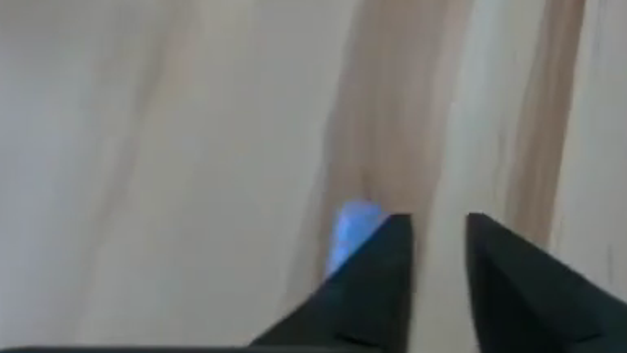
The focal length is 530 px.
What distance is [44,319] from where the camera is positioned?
190mm

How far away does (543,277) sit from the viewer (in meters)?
0.072

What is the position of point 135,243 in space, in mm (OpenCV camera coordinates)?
(-59, 22, 192)

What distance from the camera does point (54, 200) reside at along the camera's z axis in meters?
0.196

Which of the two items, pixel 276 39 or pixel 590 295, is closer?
pixel 590 295

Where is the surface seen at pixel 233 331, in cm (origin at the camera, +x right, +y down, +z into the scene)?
(-2.6, 5.1, 18.5)

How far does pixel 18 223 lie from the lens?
0.196 meters

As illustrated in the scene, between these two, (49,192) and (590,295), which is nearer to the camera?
(590,295)

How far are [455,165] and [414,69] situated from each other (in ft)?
0.129

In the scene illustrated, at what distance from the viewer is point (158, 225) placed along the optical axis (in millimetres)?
192

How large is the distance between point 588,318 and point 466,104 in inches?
5.47

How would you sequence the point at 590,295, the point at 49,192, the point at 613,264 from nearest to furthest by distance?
the point at 590,295 → the point at 613,264 → the point at 49,192

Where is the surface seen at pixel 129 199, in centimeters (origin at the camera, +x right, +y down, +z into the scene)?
(-6.2, 0.7, 19.4)

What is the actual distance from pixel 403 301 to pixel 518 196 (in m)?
0.128

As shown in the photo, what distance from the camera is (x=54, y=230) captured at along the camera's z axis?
0.195 meters

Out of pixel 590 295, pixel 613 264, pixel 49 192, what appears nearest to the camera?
pixel 590 295

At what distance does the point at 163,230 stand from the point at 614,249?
15.9 centimetres

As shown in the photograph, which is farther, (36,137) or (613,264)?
(36,137)

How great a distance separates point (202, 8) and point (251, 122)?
4.8 cm

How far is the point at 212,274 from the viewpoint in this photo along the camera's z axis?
0.617ft

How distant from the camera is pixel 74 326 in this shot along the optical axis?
0.621 feet

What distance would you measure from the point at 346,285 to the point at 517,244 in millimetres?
31

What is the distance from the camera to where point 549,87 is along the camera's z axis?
0.617 feet
